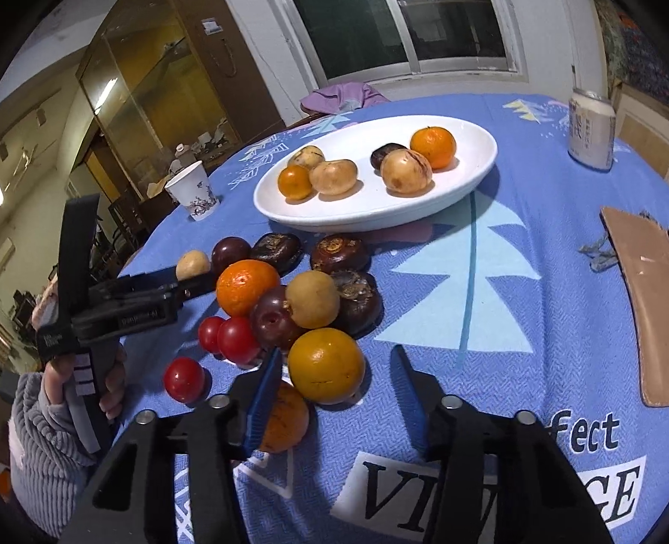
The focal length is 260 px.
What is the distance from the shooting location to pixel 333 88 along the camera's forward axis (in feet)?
3.22

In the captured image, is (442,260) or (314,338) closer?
(314,338)

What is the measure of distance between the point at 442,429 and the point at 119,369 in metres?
0.24

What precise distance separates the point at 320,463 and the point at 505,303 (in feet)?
0.43

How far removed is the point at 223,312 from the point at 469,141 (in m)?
0.30

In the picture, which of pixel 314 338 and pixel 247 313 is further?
pixel 247 313

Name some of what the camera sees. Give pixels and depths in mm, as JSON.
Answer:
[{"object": "white plate", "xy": [472, 180], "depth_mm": 157}]

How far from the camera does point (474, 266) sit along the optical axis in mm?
155

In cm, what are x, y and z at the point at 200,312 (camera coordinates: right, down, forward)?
(-12.3, 3.6, 21.9)

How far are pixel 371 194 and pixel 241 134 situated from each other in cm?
118.4

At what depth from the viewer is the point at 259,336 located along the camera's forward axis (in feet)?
0.47

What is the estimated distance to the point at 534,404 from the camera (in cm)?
8.4

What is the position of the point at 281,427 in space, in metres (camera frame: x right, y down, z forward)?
(-0.024, 0.067, 0.100)

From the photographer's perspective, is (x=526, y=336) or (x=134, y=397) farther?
(x=134, y=397)

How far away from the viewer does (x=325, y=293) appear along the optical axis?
4.77 inches

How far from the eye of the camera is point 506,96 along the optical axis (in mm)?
383

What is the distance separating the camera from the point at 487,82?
2.880 ft

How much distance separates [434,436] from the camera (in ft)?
0.20
